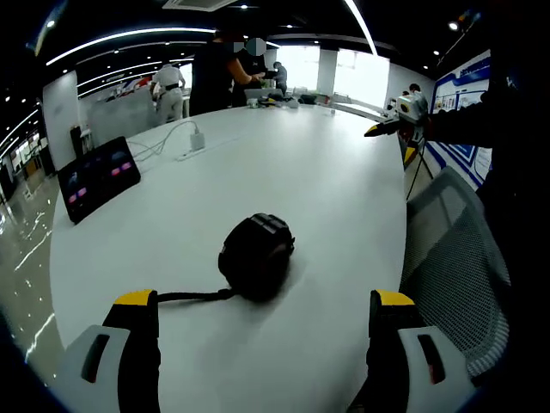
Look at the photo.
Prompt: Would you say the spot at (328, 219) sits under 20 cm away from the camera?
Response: no

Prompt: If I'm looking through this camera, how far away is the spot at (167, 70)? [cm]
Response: 185.5 cm

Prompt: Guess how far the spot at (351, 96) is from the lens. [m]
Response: 4.421 m

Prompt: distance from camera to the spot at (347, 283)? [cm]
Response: 22.2 cm

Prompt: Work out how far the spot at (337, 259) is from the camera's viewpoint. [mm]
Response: 253 mm

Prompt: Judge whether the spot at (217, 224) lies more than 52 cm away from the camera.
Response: no

